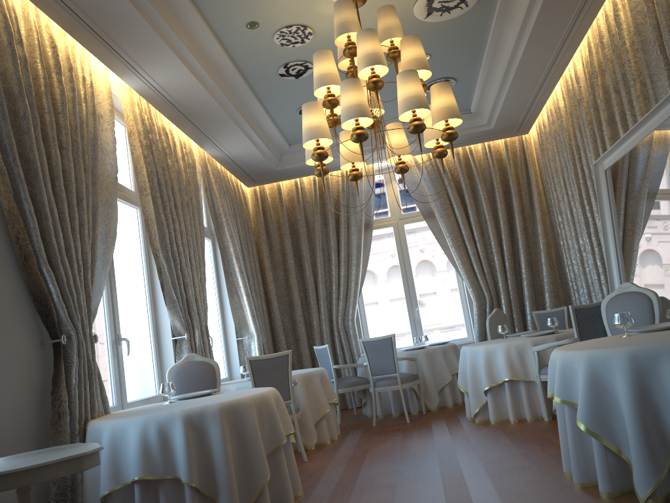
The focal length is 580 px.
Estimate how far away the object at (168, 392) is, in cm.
472.1
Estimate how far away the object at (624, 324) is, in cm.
406.0
